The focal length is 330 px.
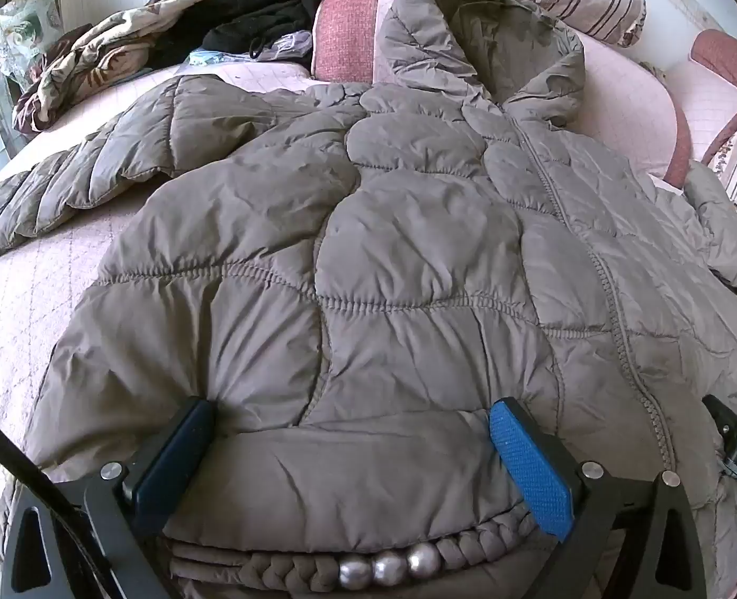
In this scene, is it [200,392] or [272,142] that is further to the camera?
[272,142]

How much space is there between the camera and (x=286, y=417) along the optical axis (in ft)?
0.293

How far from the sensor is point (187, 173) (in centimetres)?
14.7

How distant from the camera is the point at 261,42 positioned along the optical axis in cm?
43.0

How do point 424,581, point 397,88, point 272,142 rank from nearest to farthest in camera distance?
point 424,581, point 272,142, point 397,88

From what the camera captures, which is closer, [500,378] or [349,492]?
[349,492]

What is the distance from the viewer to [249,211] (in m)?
0.130

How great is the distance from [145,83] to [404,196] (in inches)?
22.80

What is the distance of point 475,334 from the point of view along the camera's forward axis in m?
0.113

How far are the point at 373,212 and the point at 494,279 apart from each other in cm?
6.0

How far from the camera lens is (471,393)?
0.099 metres

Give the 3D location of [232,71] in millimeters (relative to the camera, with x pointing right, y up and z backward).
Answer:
(-211, 368, -394)

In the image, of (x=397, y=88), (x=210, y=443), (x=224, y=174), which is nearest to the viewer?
(x=210, y=443)

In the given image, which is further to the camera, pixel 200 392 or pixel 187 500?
pixel 200 392

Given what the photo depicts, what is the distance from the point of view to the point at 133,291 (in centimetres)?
10.0

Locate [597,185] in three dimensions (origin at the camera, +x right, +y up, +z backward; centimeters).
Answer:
(22.2, 11.0, -24.3)

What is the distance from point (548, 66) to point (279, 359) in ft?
1.684

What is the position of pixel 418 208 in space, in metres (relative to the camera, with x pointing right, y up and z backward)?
(0.023, 0.042, -0.146)

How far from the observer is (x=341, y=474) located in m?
0.076

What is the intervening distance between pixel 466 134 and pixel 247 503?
10.76 inches

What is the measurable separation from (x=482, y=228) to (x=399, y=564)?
13.8cm

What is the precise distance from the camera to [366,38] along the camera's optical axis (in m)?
0.393

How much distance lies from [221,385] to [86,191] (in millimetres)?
190
